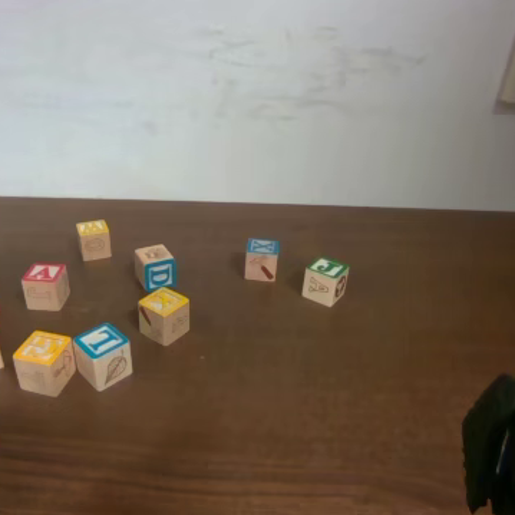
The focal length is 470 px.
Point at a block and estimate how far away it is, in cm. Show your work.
Pixel: (101, 345)
Endpoints: (77, 369), (130, 343)
Size in pixels = sqrt((130 - 77)^2 + (369 - 343)^2) = 59 px
True size: about 4.3 cm
Depth = focal length * true size / size in pixels = 470 * 4.3 / 59 = 34.3 cm
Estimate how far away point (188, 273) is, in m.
0.478
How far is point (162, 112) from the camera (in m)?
0.583
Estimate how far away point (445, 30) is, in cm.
53.2
